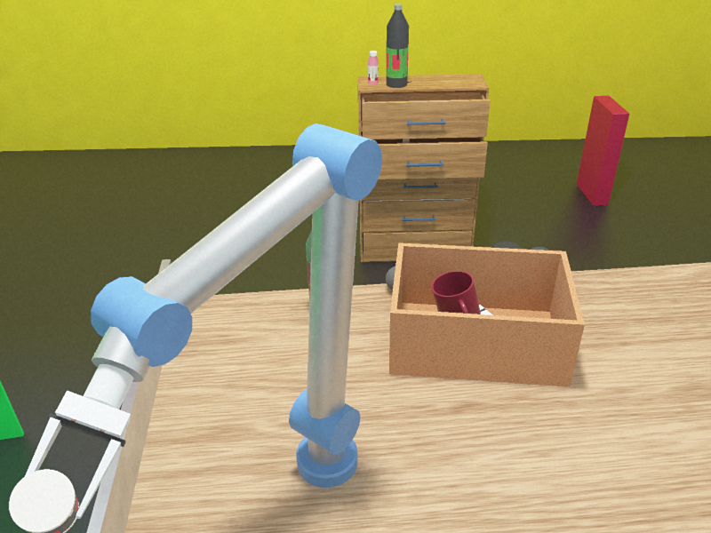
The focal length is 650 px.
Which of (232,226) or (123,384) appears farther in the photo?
(232,226)

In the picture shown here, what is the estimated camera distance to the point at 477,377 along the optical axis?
4.560ft

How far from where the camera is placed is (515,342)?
4.339 feet

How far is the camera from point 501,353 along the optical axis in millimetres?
1343

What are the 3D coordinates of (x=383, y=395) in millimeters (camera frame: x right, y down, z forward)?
(58, 269, 1362)

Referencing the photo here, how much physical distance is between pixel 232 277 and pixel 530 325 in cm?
67.5

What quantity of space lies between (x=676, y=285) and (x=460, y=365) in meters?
0.674

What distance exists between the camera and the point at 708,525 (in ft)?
3.626

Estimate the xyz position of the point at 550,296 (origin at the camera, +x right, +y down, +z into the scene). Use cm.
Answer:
(46.1, 7.0, 154.9)

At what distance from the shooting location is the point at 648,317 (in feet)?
5.103

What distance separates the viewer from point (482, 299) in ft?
5.178

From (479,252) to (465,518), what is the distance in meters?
0.607

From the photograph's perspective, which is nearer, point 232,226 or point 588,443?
point 232,226

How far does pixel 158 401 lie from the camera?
1.361 m

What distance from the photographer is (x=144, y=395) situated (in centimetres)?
128.9

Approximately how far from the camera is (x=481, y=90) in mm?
2636

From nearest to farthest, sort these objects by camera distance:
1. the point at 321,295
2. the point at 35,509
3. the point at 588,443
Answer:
the point at 35,509 → the point at 321,295 → the point at 588,443

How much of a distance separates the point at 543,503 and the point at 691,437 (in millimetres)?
347

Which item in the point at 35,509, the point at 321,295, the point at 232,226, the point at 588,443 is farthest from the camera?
the point at 588,443

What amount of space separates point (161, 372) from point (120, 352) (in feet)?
2.226

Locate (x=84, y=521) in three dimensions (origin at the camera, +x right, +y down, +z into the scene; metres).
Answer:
(-0.823, 0.774, 1.991)

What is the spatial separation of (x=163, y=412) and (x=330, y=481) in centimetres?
39.5

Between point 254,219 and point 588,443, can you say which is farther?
point 588,443
